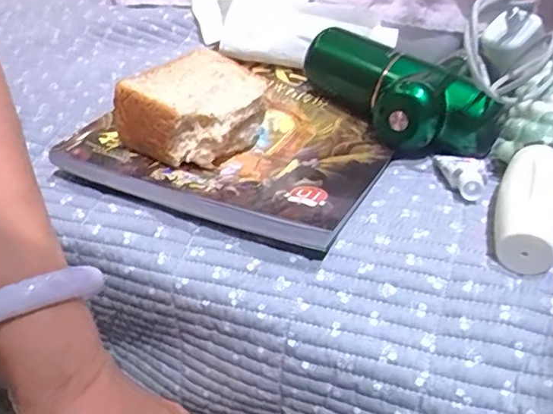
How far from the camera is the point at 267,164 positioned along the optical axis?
307mm

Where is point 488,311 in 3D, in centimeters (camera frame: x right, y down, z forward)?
(9.2, 4.5, 23.8)

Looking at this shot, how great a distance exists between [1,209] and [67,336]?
0.058 metres

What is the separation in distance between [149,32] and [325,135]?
0.686 ft

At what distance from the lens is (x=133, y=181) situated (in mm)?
284

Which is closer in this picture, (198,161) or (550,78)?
(198,161)

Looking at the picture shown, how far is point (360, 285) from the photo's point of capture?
9.96 inches

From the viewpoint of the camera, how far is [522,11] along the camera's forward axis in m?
0.376

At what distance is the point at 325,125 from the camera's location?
0.361 metres

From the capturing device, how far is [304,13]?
0.412 metres

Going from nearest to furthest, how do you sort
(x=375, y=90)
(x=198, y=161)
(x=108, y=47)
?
(x=198, y=161) → (x=375, y=90) → (x=108, y=47)

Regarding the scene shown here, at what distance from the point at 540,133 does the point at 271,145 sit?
0.499ft

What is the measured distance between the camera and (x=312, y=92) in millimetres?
393

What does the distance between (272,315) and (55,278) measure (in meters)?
0.098

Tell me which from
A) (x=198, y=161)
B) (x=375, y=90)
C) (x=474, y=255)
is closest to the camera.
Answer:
(x=474, y=255)

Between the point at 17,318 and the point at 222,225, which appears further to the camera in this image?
the point at 222,225

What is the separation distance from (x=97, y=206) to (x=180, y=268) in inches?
2.56

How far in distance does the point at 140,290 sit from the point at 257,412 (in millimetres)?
89

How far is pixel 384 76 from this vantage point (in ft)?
1.185

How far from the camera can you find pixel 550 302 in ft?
0.774

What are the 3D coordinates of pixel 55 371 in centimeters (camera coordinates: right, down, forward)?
(-8.6, 6.4, 20.5)

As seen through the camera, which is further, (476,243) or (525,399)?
(476,243)

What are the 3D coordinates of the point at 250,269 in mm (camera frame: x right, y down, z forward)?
(-13, 31, 265)
